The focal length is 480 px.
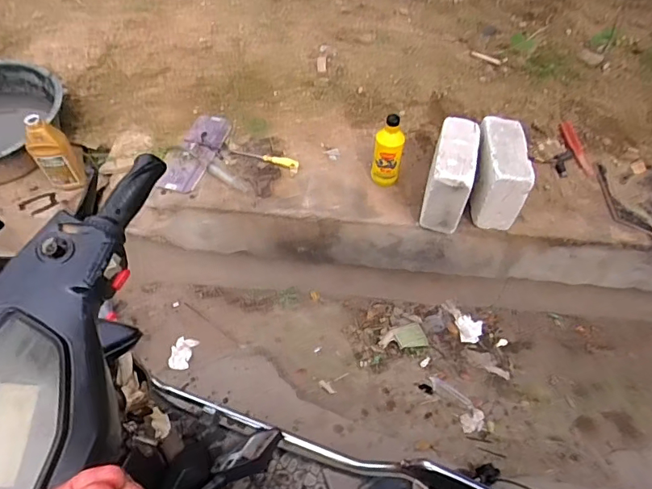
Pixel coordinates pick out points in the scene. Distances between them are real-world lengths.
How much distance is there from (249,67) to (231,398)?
3.384 feet

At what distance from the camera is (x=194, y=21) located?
1531 millimetres

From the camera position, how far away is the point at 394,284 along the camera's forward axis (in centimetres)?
164.5

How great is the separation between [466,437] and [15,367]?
1.284m

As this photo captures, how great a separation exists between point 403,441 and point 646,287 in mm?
849

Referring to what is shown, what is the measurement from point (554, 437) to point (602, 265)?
0.538 m

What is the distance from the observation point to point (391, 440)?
1415mm

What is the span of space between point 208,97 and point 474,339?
117.1 centimetres

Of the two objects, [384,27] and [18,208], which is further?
[384,27]

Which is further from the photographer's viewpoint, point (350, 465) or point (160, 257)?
point (160, 257)

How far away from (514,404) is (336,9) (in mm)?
1429

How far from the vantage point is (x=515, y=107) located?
56.48 inches

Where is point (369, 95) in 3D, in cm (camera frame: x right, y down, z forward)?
(13.5, -46.7, 149.6)

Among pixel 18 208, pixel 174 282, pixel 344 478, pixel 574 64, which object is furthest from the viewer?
pixel 174 282

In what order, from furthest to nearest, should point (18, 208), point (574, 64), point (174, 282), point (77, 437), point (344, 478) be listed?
point (174, 282), point (574, 64), point (18, 208), point (344, 478), point (77, 437)

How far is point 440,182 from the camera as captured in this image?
1129 mm

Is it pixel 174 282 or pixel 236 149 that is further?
pixel 174 282

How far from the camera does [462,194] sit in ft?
3.744

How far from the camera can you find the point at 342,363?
61.32 inches

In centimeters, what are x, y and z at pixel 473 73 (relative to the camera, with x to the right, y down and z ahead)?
(45.7, -53.2, 148.0)

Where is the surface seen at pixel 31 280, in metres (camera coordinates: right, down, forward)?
(-0.285, 0.035, 0.462)

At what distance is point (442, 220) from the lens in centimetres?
121.8

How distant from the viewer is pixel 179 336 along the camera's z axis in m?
1.585
